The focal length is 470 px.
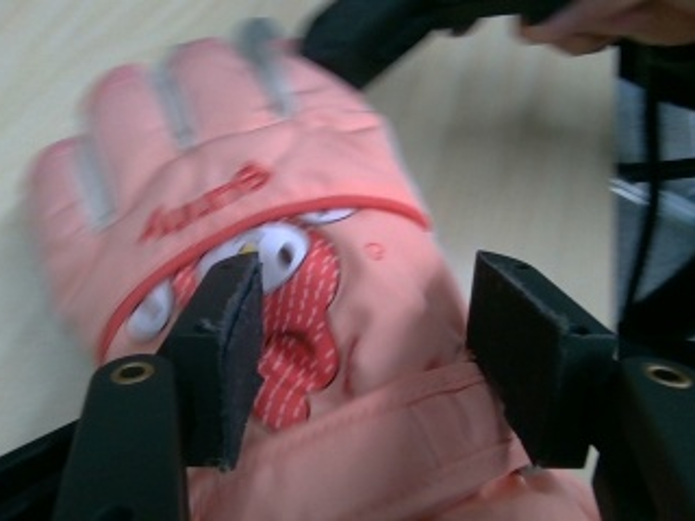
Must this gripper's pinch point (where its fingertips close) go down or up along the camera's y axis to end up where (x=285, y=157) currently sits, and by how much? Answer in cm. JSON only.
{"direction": "up", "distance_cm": 3.3}

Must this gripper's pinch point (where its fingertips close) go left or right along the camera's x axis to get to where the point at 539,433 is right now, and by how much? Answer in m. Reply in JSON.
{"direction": "right", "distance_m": 0.026}

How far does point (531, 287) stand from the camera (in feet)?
0.270

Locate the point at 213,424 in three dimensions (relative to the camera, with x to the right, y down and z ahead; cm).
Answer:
(-2.0, 2.4, 6.9)

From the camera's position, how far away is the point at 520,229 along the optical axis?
243 millimetres

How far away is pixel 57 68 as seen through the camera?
20.5 cm

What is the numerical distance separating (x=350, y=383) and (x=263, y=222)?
1.40 inches

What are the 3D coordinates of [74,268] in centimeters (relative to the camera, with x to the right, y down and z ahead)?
(-6.3, 0.2, 10.6)

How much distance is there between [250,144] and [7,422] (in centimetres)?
11.5

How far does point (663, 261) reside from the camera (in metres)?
1.158

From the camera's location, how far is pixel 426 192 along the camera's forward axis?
0.773 feet

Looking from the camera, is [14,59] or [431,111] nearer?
[14,59]

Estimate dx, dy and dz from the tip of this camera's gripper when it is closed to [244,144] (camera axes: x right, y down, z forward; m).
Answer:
(-0.031, -0.037, 0.005)

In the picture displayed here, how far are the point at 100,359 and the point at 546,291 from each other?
87 mm

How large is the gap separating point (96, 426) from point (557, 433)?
6.5 centimetres

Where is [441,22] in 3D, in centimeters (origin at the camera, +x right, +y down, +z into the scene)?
(2.8, -7.0, 14.0)

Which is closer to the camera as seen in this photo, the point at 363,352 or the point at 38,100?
the point at 363,352

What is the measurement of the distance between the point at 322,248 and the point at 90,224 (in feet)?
0.193

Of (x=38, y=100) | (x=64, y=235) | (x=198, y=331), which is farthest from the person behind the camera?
(x=38, y=100)

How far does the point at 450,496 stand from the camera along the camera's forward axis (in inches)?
3.15

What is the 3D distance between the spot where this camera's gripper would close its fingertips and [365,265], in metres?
0.022

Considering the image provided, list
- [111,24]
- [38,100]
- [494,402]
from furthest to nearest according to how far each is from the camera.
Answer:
[111,24] → [38,100] → [494,402]

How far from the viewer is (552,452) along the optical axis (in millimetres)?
75

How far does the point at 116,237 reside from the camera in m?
0.117

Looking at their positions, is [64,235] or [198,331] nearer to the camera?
[198,331]

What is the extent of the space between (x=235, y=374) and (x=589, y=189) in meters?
0.259

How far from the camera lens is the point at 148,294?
0.093 m
